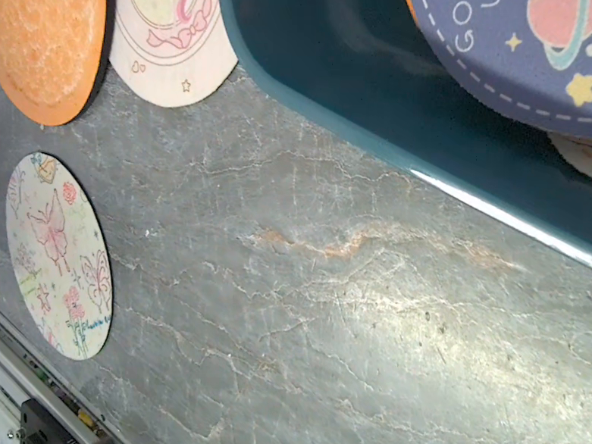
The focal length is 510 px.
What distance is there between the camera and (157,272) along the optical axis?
0.41 meters

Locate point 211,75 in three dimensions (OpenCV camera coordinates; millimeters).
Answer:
(-52, -89, 335)

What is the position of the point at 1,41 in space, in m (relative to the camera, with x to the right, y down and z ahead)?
(-0.258, -0.153, 0.487)

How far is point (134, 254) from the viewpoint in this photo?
43.1 centimetres

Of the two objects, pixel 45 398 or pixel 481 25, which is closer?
pixel 481 25

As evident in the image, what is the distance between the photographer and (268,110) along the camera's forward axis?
31.2cm

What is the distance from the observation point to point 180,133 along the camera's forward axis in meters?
0.37

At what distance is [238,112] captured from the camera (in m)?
0.33

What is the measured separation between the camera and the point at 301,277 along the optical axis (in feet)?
1.05

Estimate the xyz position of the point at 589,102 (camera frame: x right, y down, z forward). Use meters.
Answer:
(0.108, -0.041, 0.172)

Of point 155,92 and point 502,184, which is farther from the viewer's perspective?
point 155,92

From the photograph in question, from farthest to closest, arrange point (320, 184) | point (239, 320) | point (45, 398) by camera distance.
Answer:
point (45, 398) → point (239, 320) → point (320, 184)

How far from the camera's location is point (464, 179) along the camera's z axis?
169mm

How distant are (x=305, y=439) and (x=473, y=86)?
0.800ft

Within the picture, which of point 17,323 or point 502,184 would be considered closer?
point 502,184

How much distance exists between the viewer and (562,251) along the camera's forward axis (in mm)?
152

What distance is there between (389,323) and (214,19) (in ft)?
0.67

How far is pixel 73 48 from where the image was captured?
41.8 cm

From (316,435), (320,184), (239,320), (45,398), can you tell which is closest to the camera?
(320,184)

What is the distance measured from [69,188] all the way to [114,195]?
0.205ft

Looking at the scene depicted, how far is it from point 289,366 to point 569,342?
0.18 meters

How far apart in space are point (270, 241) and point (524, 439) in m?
0.18

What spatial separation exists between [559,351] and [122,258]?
34.0 cm
